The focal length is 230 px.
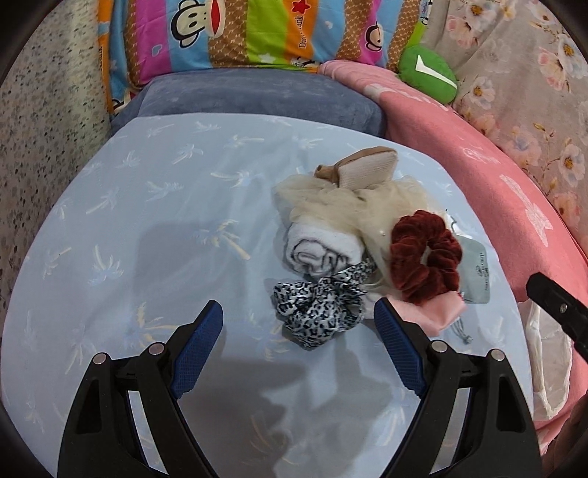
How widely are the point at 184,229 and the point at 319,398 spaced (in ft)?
0.57

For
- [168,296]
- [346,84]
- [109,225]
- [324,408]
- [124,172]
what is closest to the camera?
[324,408]

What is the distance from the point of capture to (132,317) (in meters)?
0.13

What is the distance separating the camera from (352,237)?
0.17m

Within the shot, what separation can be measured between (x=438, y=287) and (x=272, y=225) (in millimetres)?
150

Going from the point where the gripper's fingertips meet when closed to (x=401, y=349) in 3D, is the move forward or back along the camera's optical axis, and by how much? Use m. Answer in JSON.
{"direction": "back", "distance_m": 0.052}

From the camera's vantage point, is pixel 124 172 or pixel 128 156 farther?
pixel 128 156

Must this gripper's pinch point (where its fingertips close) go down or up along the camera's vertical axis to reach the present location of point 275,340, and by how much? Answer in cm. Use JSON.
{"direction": "down", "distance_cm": 3.4}

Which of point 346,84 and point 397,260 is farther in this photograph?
point 346,84

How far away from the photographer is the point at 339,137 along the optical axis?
345 millimetres

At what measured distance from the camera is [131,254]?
0.516 ft

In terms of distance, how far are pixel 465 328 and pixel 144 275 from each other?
0.990 ft

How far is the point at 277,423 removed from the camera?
10.9cm

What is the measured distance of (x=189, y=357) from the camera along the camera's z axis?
0.07 meters

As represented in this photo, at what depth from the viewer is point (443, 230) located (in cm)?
17.0

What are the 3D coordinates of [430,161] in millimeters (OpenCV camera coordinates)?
(273, -164, 391)

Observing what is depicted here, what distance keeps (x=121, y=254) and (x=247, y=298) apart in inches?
4.89

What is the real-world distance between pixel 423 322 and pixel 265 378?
113 millimetres

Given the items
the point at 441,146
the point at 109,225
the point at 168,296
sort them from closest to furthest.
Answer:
the point at 168,296 → the point at 109,225 → the point at 441,146

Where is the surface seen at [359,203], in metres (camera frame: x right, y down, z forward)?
(0.049, -0.030, 0.176)

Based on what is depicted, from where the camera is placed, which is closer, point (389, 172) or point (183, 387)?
point (183, 387)

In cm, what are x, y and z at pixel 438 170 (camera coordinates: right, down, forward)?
(27.8, -14.0, 37.4)

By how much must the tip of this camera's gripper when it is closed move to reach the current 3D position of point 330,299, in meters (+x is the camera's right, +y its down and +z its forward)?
(0.020, 0.003, 0.009)

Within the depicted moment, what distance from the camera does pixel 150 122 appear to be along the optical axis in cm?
30.7

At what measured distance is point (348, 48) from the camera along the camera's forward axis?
688mm

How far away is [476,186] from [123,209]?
62.1 cm

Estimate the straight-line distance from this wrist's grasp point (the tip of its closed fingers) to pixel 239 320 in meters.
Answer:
0.05
